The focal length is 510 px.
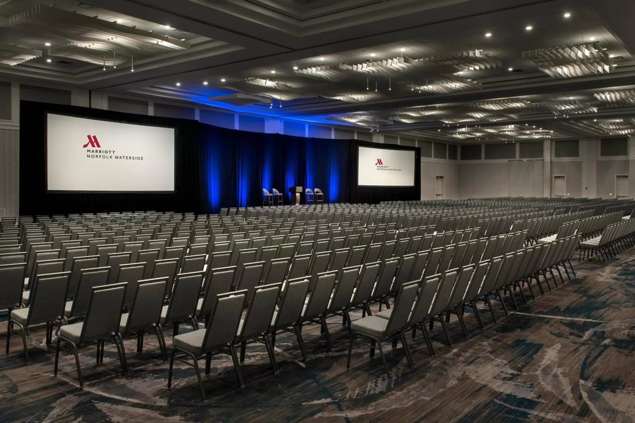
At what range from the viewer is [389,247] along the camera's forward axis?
7512 mm

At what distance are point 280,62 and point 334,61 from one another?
1711mm

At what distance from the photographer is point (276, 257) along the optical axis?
22.5ft

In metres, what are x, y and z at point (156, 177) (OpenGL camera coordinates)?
(-5.59, 1.19, -17.59)

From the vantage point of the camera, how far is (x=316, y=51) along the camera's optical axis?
11898mm

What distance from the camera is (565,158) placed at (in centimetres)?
3531

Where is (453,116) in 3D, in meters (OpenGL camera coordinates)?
(6.26, 4.38, -23.33)

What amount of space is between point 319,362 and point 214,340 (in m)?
1.19

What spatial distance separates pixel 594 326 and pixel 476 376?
2.49 meters

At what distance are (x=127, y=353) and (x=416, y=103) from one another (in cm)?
1656

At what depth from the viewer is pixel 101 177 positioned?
52.8ft

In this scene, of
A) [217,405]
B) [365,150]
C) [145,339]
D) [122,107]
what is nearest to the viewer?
[217,405]

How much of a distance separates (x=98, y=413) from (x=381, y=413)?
1.95m

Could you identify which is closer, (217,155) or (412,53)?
(412,53)

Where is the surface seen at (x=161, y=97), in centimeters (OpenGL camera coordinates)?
(-556, 407, -1809)

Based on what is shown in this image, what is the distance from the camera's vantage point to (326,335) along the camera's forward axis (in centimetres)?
491

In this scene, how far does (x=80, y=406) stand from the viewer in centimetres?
360

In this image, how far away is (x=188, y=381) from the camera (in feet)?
13.4

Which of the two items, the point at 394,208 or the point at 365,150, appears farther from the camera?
the point at 365,150

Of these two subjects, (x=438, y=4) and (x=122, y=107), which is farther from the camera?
(x=122, y=107)

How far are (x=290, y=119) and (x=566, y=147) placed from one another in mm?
21251

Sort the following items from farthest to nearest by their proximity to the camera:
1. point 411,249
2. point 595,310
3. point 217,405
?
point 411,249 → point 595,310 → point 217,405

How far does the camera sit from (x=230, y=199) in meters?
21.2
